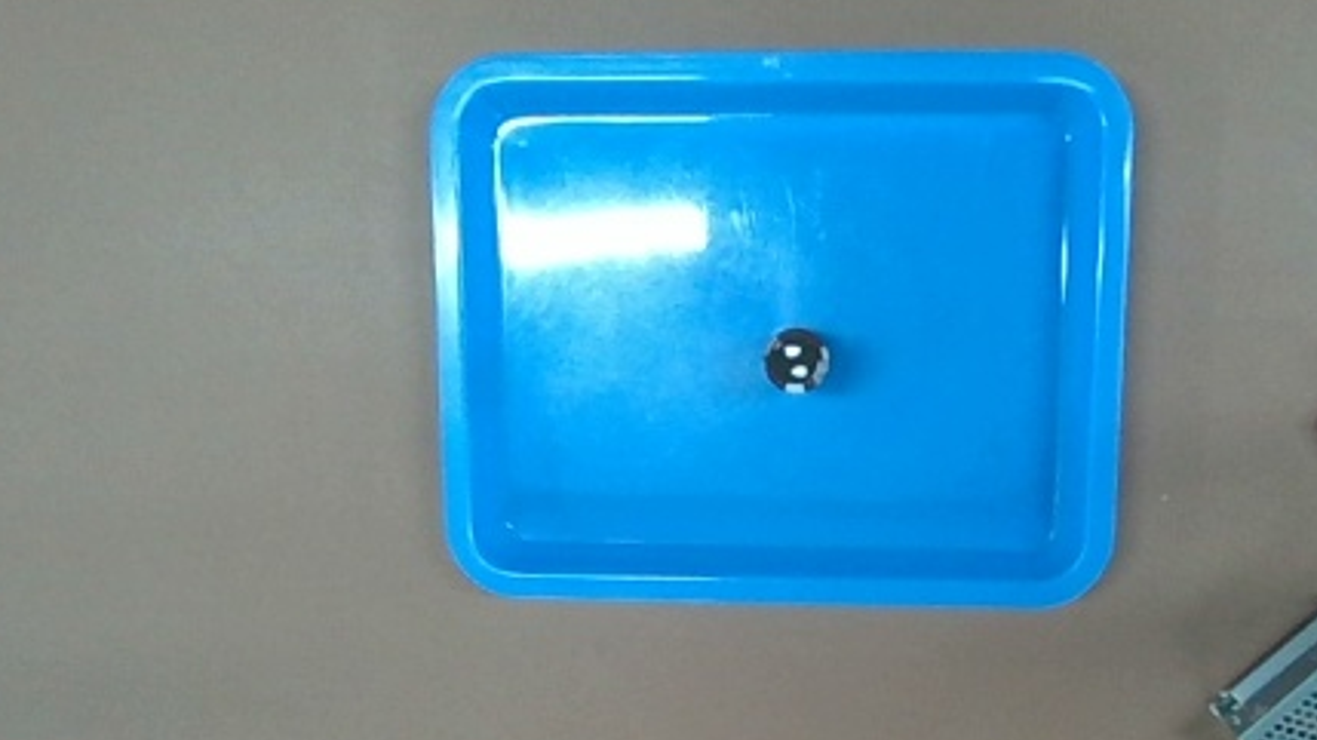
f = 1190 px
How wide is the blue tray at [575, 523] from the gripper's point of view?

Just about 33.5 centimeters.

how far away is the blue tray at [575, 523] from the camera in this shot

62.2 centimeters.

